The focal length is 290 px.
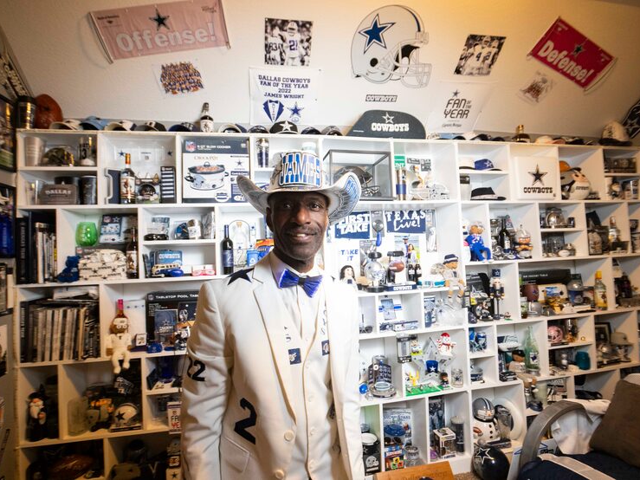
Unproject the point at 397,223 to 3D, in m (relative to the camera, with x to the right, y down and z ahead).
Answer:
(0.72, -0.16, 2.69)

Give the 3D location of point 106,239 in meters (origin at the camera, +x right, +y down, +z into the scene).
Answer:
(-1.68, 0.00, 2.20)

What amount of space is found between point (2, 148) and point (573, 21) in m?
4.38

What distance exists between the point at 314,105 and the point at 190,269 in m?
1.70

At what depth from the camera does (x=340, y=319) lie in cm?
123

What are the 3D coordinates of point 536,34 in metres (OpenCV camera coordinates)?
(1.80, -1.71, 2.46)

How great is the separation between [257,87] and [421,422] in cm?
306

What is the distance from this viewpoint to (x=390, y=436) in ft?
8.13

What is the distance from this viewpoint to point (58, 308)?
194cm

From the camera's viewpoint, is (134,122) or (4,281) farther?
(134,122)

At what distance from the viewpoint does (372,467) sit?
7.41 feet

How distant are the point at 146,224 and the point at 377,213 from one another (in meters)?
1.96

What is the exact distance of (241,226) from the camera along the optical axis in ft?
7.66

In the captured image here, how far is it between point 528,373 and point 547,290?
0.84 meters

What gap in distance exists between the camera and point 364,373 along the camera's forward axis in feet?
8.06

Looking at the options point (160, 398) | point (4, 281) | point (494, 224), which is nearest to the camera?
point (4, 281)

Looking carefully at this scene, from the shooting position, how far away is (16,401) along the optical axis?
184 centimetres

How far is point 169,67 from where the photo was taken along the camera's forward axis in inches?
83.3

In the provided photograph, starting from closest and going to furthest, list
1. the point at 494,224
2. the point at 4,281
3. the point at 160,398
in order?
the point at 4,281
the point at 160,398
the point at 494,224

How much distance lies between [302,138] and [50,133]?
180cm

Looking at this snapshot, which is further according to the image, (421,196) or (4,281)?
(421,196)

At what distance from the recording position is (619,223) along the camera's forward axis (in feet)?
10.0
